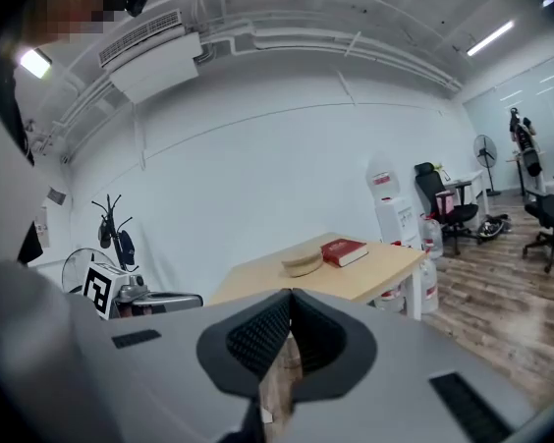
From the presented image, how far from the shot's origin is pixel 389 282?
414 mm

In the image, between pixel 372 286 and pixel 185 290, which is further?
pixel 185 290

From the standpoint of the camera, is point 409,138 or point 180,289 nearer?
point 180,289

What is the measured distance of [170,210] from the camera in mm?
1349

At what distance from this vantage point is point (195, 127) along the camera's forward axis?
135.6 cm

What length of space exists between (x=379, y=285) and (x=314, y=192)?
3.747 feet

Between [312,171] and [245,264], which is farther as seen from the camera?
[312,171]

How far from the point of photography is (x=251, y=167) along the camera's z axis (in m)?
1.391

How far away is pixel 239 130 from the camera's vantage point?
1.383 m

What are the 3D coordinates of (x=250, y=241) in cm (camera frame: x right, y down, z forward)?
(-24.7, 18.6, 139.6)

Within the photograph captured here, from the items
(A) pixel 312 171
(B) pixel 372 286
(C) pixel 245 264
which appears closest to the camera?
(B) pixel 372 286

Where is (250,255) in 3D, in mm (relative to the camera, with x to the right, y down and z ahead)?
(-250, 328, 1396)

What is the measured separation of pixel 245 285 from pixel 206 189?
1.001m

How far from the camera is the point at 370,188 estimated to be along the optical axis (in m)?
1.453

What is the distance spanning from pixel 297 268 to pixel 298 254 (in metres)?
0.088

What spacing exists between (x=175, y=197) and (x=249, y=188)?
30.19 inches

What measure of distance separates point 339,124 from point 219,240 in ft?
5.994

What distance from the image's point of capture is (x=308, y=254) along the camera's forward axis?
0.714 metres

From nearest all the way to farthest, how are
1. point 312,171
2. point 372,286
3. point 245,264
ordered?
1. point 372,286
2. point 245,264
3. point 312,171

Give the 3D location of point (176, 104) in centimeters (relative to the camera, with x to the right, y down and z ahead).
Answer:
(-125.4, -138.8, 133.5)

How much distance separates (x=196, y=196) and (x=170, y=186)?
13.28 inches

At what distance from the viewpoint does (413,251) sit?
1.539ft

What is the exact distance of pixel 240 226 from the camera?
139.0 centimetres
